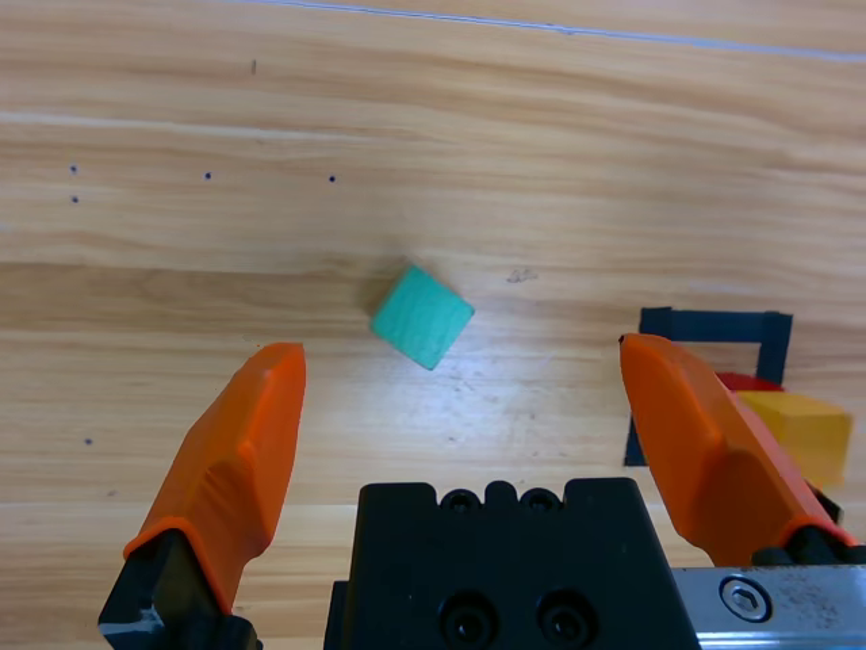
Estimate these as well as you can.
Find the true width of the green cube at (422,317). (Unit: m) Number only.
0.040
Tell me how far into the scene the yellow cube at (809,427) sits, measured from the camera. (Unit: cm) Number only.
26.1
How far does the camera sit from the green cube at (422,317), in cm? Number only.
27.3
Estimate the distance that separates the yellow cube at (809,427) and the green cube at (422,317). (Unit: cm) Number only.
20.0
